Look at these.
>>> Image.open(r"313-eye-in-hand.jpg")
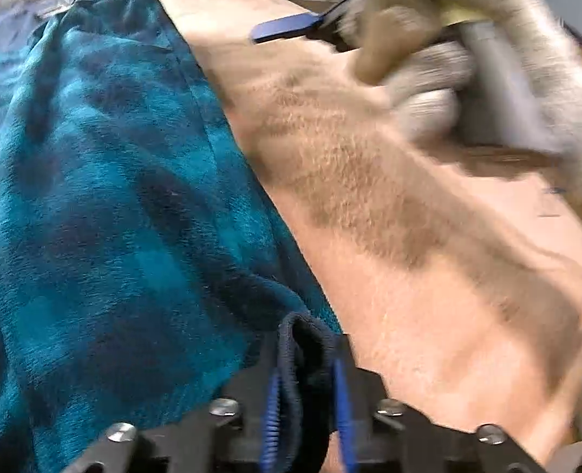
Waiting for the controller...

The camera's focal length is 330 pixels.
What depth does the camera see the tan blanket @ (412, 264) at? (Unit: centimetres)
Roughly 17.5 centimeters.
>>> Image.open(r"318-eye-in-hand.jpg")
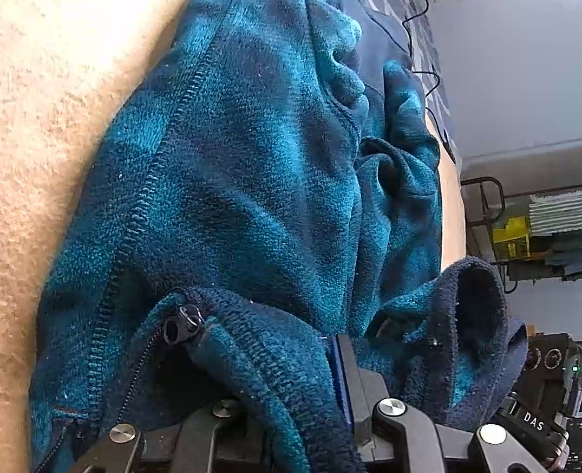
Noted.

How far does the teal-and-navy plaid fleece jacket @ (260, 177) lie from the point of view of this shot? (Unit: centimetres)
Its depth is about 12.9 centimeters.
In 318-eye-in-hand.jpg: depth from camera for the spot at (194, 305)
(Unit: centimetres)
Maybe 8.6 centimeters.
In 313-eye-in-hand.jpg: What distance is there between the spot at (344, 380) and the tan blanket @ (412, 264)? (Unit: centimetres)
Just about 10.4 centimeters.
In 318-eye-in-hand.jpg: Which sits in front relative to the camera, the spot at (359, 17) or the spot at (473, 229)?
Looks like the spot at (359, 17).
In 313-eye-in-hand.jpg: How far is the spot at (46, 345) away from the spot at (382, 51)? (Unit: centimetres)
Around 17.6 centimeters, point to point.
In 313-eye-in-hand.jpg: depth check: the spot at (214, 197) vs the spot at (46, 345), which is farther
The spot at (214, 197), I'd say.
